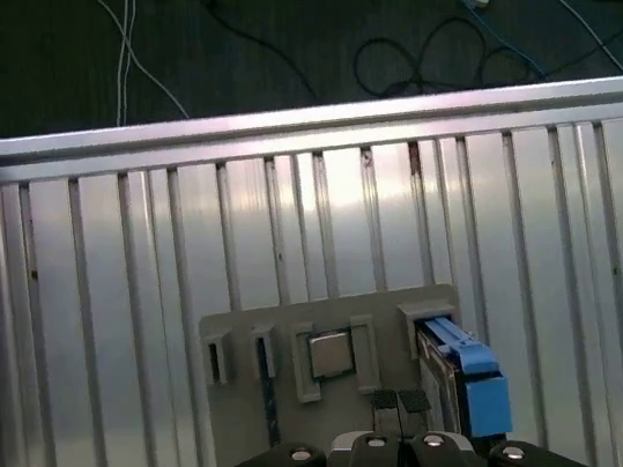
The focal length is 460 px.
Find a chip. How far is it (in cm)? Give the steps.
Pixel: (329, 354)
Endpoints: (329, 333), (333, 377)
Size in pixels = sqrt((333 - 329)**2 + (377 - 333)**2) = 44 px
Actual size ~ 3.4 cm
Depth = focal length * actual size / size in pixels = 460 * 3.4 / 44 = 35.5 cm
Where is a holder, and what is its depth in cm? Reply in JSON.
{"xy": [336, 316], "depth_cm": 36.6}
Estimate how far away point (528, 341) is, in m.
0.386
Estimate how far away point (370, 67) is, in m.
1.229
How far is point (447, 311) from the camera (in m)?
0.341
